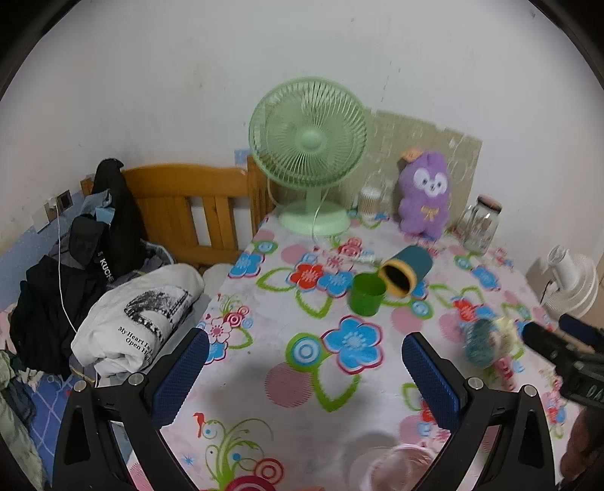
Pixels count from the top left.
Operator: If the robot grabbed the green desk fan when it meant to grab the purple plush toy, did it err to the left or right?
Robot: left
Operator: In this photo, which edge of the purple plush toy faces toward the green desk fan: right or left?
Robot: left
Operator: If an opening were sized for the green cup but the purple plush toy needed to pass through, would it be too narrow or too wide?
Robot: too narrow
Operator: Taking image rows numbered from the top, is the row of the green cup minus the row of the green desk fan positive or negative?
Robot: positive
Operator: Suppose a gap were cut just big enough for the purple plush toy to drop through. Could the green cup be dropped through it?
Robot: yes
